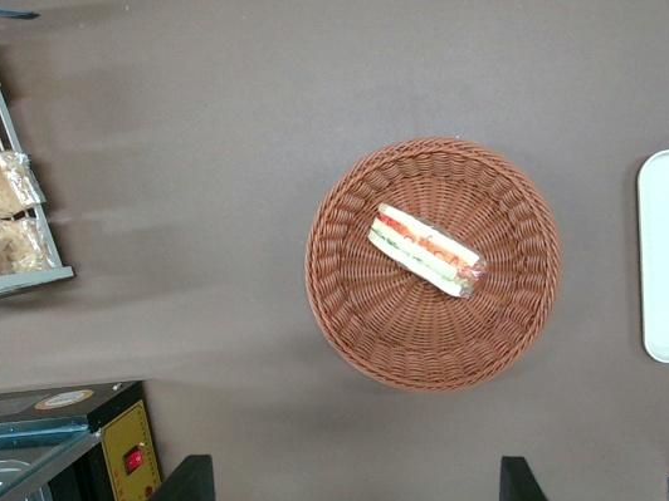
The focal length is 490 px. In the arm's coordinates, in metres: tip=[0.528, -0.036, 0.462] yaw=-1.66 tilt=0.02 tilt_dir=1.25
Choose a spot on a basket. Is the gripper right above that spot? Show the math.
Basket: pixel (370, 339)
Spot straight below the gripper: (393, 291)
Gap right in the image ≈ -0.029 m
Gap up in the image ≈ -0.060 m
Image right, in the arm's axes = (cos(yaw), sin(yaw)) = (cos(-1.66), sin(-1.66)) = (-0.089, -0.996)
Image up, in the arm's axes = (-sin(yaw), cos(yaw)) = (0.996, -0.089)
Move = gap right × image right + gap up × image up = -0.029 × (-0.089, -0.996) + (-0.060) × (0.996, -0.089) = (-0.057, 0.034) m
New position = tip + move = (0.528, -0.036) + (-0.057, 0.034) = (0.471, -0.002) m
Length of the move = √((-0.057)² + 0.034²) = 0.066 m
Lined up (within 0.02 m)? 0.066 ≥ 0.02, so no
